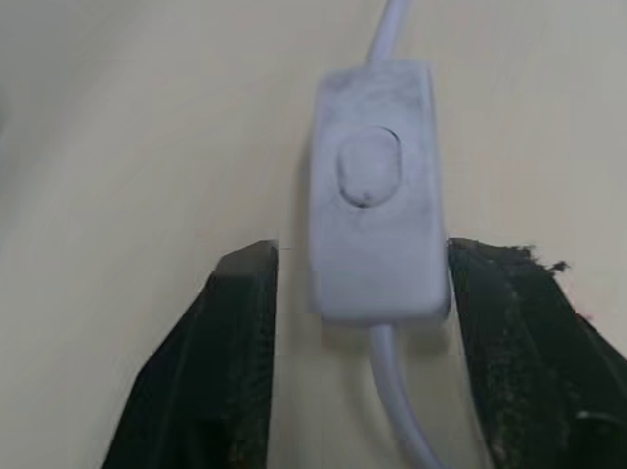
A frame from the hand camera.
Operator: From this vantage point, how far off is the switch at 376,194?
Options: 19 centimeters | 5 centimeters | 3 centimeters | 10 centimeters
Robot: 10 centimeters
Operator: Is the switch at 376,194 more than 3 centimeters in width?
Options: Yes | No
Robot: No
